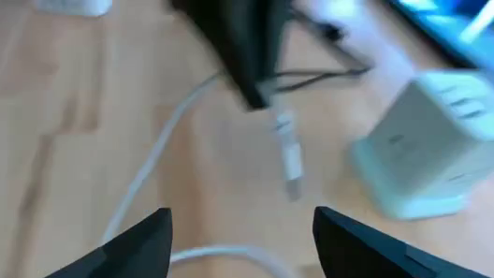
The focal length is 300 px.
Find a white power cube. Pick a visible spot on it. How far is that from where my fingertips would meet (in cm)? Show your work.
Where the fingertips would meet: at (247, 221), depth ~ 10.9 cm
White power cube: at (440, 140), depth ~ 19.8 cm
Ahead = object depth - fingertip depth = 19.8 - 10.9 = 8.9 cm
Right of the fingertips ~ 13.6 cm
Down from the fingertips ~ -3.7 cm
Total distance = sqrt(ahead**2 + right**2 + down**2) = sqrt(8.9**2 + 13.6**2 + (-3.7)**2) = 16.7 cm
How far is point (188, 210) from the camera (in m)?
0.215
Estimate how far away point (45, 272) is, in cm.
17.3
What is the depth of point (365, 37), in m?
0.441
